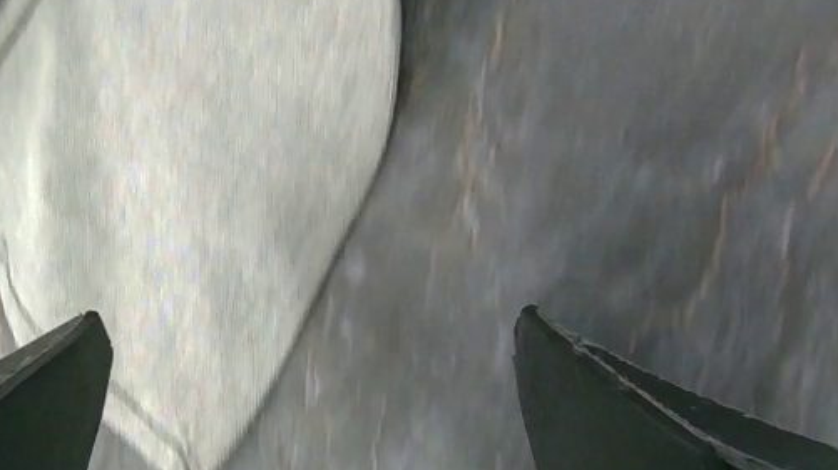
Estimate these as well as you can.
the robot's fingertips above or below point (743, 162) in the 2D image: Below
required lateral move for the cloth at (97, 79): Left
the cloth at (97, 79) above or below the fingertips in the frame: Above
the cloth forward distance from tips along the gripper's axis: 12.2 centimeters
